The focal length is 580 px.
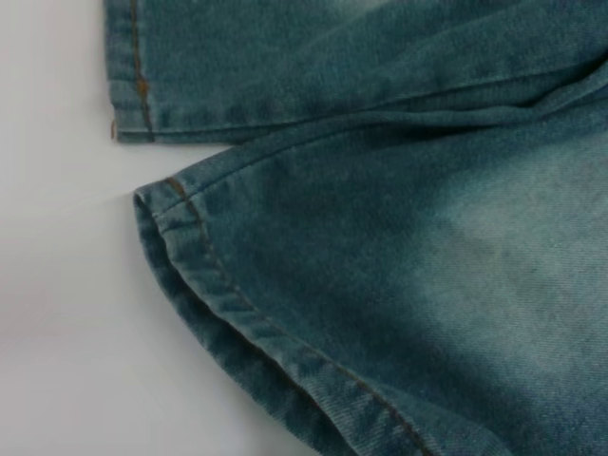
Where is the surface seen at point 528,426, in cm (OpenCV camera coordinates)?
(8.6, 7.3, 21.8)

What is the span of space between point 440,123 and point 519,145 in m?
0.035

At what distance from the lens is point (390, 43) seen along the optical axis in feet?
0.815

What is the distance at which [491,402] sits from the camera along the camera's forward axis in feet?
0.726

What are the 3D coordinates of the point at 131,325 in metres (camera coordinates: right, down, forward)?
(-0.068, 0.039, 0.237)

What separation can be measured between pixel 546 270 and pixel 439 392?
0.069 metres

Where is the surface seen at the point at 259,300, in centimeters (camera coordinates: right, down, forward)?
(-1.6, 2.9, 23.7)

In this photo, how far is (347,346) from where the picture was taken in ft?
0.759

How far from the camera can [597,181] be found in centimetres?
24.9

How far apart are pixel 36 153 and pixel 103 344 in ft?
0.292

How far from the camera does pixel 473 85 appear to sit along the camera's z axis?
244 mm

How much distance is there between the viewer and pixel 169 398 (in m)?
0.231

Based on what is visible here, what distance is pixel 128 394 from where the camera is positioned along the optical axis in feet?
0.761

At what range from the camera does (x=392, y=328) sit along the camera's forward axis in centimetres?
23.1

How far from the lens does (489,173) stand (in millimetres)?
246

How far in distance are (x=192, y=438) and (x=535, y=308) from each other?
0.146 meters

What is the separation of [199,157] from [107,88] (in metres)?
0.053

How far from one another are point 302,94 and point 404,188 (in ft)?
0.191
